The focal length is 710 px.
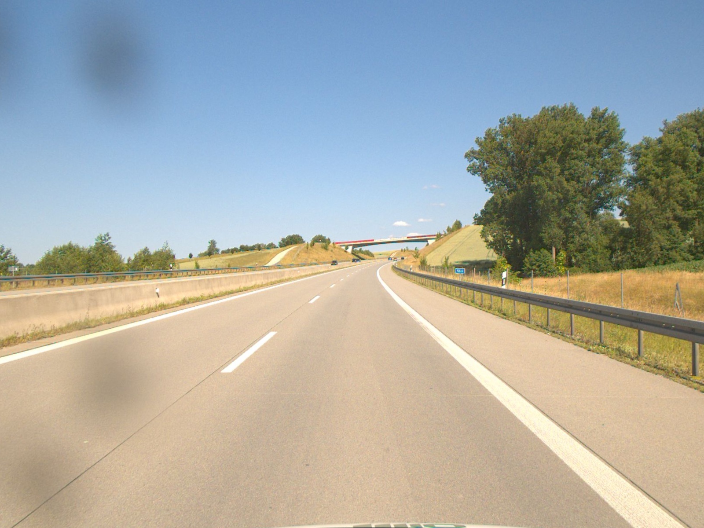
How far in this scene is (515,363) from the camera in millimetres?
11149

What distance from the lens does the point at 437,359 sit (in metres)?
11.7

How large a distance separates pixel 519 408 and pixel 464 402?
621mm

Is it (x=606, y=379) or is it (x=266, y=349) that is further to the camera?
(x=266, y=349)

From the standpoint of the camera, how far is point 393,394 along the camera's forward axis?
27.2 ft

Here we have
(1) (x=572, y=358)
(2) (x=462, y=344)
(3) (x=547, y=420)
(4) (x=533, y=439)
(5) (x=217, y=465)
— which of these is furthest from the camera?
(2) (x=462, y=344)

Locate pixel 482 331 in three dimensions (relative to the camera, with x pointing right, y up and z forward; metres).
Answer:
(3.05, -1.50, 16.53)

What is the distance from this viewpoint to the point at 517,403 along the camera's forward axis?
7922 mm

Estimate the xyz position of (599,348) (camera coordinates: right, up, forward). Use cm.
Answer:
(456, -148, 1298)

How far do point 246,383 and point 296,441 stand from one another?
121 inches

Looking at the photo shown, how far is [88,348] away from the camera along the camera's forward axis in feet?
42.0

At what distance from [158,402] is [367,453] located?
308 centimetres

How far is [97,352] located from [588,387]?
8.08 m

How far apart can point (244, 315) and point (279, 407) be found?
13401 millimetres

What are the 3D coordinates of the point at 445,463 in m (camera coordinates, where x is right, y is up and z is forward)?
(0.72, -1.47, 5.51)

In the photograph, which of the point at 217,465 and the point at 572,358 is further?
the point at 572,358

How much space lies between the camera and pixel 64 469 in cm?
534

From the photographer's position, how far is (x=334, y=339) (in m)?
14.5

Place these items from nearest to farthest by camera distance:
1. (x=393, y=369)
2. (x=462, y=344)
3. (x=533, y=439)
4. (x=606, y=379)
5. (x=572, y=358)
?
(x=533, y=439) < (x=606, y=379) < (x=393, y=369) < (x=572, y=358) < (x=462, y=344)

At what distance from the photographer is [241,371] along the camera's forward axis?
10.3 m

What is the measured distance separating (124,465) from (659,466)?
4103 mm

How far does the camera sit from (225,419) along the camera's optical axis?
23.1 feet

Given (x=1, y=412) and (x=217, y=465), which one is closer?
(x=217, y=465)
